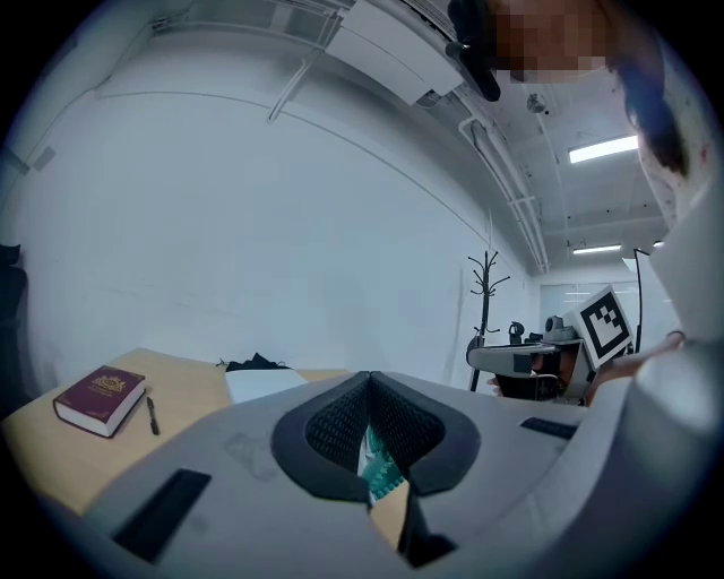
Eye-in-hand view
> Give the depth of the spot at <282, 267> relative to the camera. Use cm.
71.4 cm
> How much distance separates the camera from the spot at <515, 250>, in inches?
102.7 in
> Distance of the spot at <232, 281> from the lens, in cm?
60.2 cm
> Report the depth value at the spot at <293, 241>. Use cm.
74.0 cm
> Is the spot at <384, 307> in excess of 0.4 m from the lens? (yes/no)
yes
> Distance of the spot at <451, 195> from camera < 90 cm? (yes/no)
no
